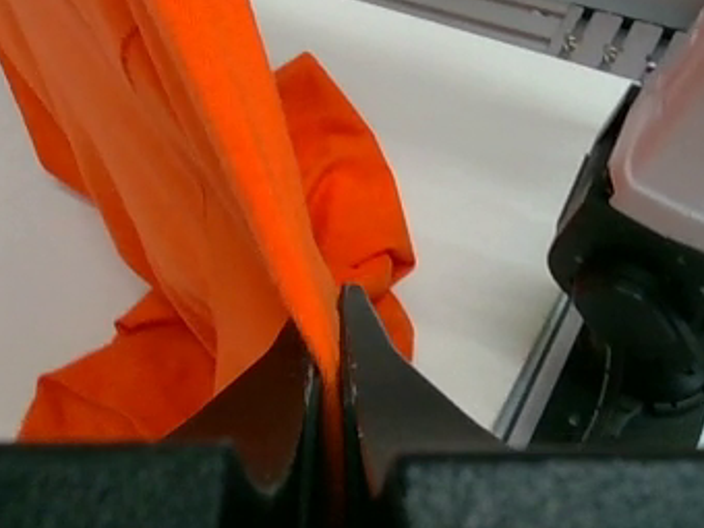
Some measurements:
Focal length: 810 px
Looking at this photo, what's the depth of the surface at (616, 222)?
Roughly 29.5 centimeters.

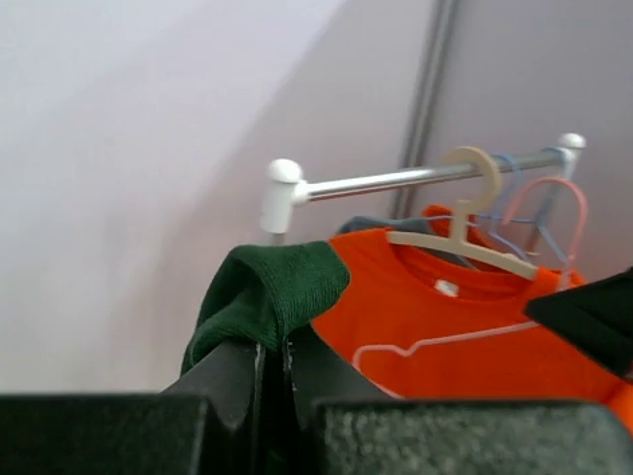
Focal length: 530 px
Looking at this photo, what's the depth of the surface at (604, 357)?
Roughly 35.4 centimeters.

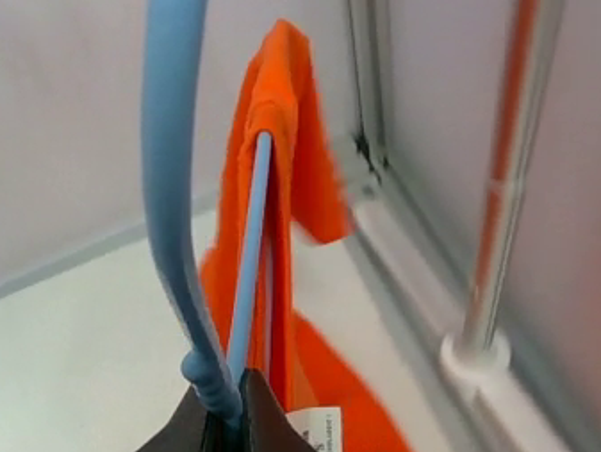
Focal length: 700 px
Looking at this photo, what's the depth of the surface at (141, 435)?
Roughly 58.5 centimeters.

